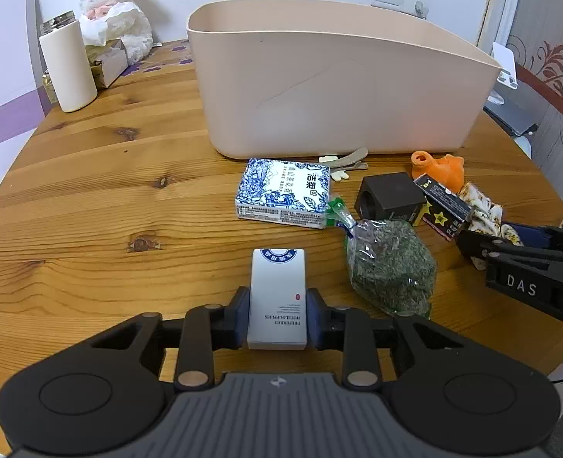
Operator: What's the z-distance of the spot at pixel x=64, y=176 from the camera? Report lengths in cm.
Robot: Approx. 24.0 cm
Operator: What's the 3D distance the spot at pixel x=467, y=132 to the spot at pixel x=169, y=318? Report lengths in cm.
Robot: Approx. 32.8 cm
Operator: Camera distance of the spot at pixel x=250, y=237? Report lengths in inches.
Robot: Approx. 8.0 in
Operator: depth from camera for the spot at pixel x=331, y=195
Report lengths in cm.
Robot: Approx. 23.2 cm
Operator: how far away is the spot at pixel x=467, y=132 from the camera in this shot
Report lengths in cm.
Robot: Approx. 25.4 cm
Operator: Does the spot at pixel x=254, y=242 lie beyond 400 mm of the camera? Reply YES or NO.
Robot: NO
